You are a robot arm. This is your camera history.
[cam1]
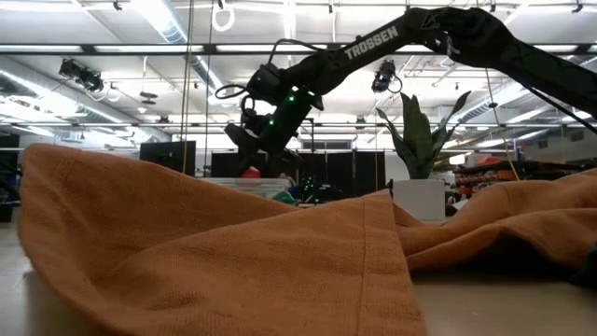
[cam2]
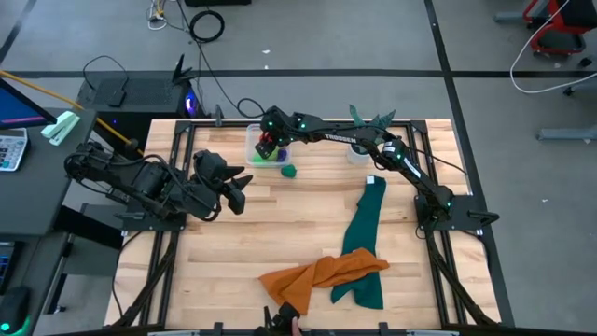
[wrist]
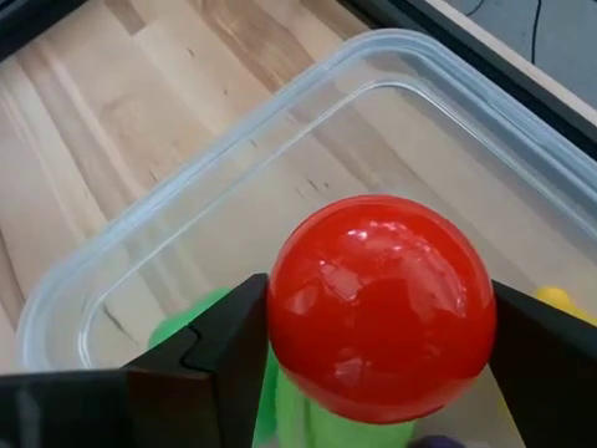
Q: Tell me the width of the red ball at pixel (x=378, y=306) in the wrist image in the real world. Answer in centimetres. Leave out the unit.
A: 4.9
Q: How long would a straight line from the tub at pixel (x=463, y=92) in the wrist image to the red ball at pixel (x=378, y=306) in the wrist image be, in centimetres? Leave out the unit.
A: 9.2
